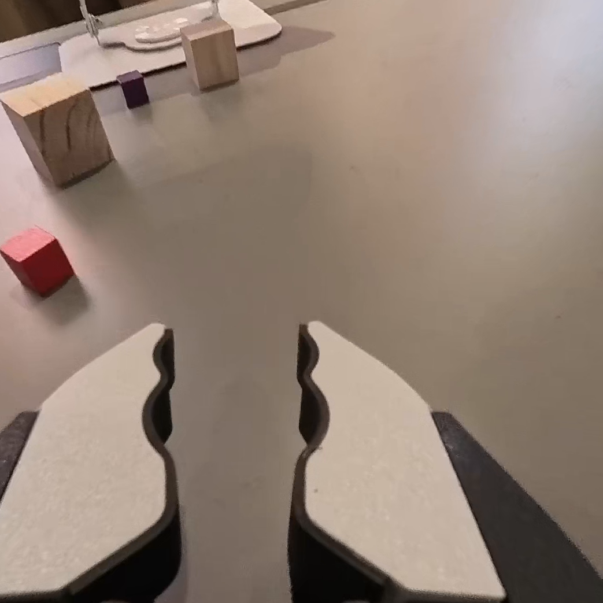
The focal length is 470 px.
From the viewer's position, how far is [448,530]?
69 millimetres

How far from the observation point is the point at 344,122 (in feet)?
1.21

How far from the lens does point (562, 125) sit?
1.117ft

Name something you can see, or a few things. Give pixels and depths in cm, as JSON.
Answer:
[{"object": "red cube", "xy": [37, 267], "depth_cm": 24.1}, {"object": "grey table", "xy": [466, 180], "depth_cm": 30.4}, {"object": "biggest cube", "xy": [60, 134], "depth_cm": 32.1}, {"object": "smaller plain cube", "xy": [209, 55], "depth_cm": 42.1}]

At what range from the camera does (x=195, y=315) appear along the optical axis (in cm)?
23.3

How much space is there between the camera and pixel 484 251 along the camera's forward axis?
0.26 meters

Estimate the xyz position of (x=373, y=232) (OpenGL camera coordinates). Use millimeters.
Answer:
(36, 34, -273)

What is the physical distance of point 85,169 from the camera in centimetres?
34.3

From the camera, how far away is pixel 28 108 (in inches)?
12.06

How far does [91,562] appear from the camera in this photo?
5.7 centimetres
